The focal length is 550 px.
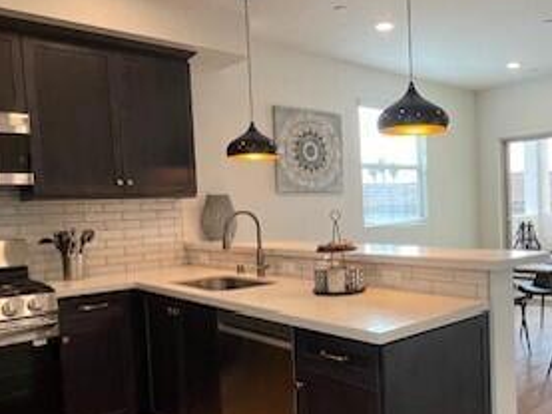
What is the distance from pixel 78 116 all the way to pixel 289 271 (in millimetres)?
1615

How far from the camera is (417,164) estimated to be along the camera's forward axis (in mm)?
6276

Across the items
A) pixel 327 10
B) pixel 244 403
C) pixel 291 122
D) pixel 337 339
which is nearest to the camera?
pixel 337 339

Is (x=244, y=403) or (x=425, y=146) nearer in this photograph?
(x=244, y=403)

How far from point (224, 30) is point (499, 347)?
295cm

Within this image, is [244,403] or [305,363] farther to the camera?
[244,403]

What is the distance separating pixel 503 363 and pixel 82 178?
2735mm

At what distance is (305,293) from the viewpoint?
265cm

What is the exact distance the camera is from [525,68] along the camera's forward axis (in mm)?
5683

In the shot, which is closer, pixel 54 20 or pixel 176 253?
pixel 54 20

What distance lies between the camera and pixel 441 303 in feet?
6.96

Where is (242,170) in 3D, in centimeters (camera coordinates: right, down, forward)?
(-23, -30, 483)

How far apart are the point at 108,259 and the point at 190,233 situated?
640mm

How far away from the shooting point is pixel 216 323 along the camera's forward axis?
2699mm

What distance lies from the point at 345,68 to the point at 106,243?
2890 mm

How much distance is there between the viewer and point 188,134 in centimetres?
412

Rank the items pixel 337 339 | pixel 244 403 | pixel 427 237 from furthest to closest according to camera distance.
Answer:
pixel 427 237 → pixel 244 403 → pixel 337 339

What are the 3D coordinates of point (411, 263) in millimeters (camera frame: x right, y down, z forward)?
(621, 259, 2383)

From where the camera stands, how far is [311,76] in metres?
5.32

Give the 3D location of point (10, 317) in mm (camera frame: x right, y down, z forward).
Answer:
(-1267, 567, 3068)

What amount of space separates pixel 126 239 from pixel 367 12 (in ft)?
7.93

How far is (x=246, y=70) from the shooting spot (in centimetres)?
485

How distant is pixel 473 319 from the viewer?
2029 millimetres
